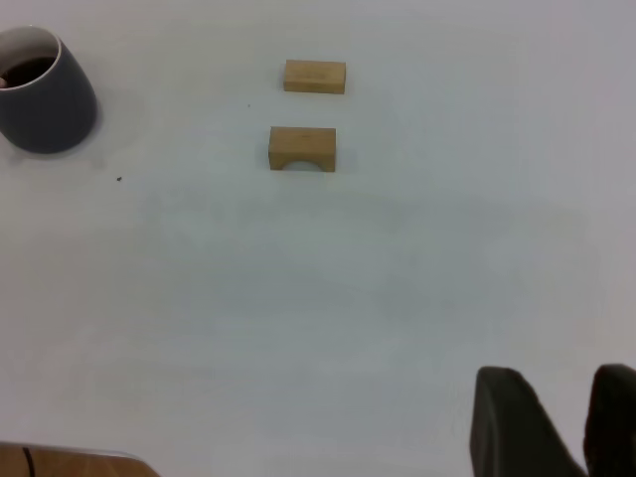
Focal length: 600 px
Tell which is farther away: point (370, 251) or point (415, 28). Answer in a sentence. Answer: Of the pair point (370, 251) and point (415, 28), the one farther out is point (415, 28).
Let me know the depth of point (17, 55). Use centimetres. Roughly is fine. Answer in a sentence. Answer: The z-distance from the camera to point (17, 55) is 55 centimeters.
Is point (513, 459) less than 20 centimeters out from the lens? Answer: Yes
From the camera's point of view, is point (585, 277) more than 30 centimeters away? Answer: Yes
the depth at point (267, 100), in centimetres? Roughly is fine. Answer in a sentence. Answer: Point (267, 100) lies at roughly 61 centimeters from the camera.
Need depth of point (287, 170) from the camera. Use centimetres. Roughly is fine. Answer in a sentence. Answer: By my estimate, point (287, 170) is 57 centimeters from the camera.
